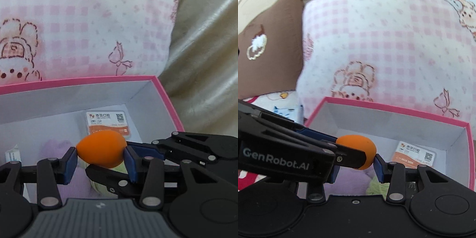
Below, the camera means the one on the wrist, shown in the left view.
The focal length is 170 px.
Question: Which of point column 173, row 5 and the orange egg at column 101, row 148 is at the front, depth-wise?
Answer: orange egg at column 101, row 148

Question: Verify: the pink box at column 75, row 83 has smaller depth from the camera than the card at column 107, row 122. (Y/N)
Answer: Y

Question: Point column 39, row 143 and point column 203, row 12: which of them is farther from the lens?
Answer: point column 203, row 12

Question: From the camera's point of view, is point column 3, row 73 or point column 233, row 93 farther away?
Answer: point column 233, row 93

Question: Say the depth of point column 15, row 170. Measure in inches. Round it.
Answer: 3

